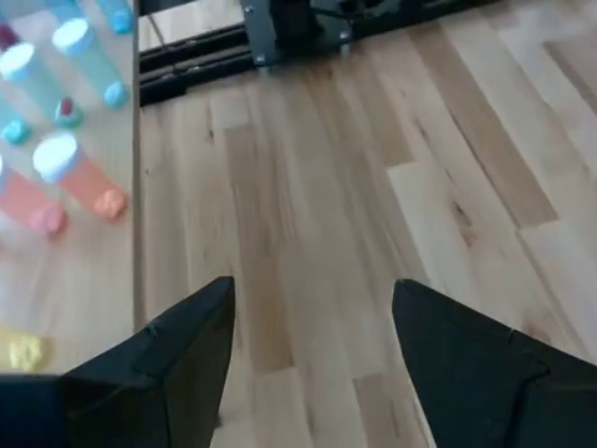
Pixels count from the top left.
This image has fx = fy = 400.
Input: In this picture, how far from the camera is point (443, 266) (m)? Number only.
Output: 0.367
Input: In this picture, how far from the camera is point (246, 303) (m)? Number only.
Output: 0.377
Input: In this picture, how far from the camera is point (366, 366) (m)? Number only.
Output: 0.336
Input: In this picture, how far from the camera is point (361, 398) (m)? Number only.
Output: 0.326
Input: In this picture, how far from the camera is point (590, 208) (m)? Number only.
Output: 0.373
Input: In this picture, how far from the camera is point (445, 110) (m)? Number only.
Output: 0.450
Input: the depth at point (515, 296) (m)? Number only.
Output: 0.346
